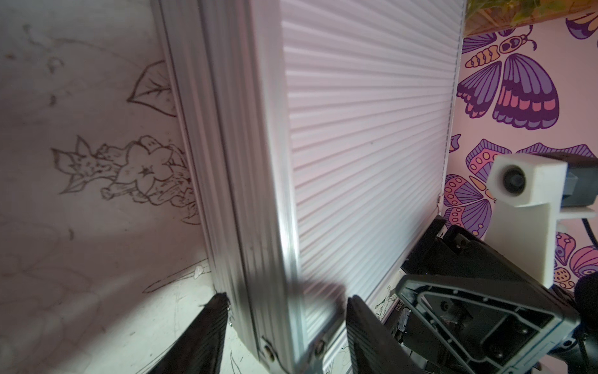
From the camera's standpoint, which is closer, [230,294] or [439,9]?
[230,294]

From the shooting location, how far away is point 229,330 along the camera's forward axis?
12.9cm

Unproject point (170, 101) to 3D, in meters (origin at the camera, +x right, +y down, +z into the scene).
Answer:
(-0.054, -0.034, 0.088)

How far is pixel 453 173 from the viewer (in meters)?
0.543

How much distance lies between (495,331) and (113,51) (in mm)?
244

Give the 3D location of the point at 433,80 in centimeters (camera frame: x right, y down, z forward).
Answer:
(8.3, -6.2, 13.7)

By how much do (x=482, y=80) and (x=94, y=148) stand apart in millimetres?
642

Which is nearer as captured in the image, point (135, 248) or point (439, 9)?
point (135, 248)

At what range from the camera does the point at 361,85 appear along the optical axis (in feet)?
0.252

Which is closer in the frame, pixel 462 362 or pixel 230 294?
pixel 230 294

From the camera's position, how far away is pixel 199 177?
87 millimetres

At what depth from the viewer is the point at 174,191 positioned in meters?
0.095

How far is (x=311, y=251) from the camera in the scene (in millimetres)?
77

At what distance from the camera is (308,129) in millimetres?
62

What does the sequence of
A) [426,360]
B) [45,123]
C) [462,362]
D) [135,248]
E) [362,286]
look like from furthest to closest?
[426,360] → [462,362] → [362,286] → [135,248] → [45,123]

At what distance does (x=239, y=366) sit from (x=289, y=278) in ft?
0.371

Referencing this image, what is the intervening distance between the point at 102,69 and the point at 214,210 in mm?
60

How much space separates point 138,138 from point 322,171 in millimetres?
73

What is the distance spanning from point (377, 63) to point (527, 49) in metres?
0.561

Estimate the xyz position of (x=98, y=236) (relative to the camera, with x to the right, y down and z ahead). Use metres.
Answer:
(-0.076, 0.017, 0.078)

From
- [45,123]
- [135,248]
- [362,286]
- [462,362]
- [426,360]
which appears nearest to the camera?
[45,123]

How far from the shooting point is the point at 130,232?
85 millimetres

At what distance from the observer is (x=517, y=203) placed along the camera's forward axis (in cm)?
16.6
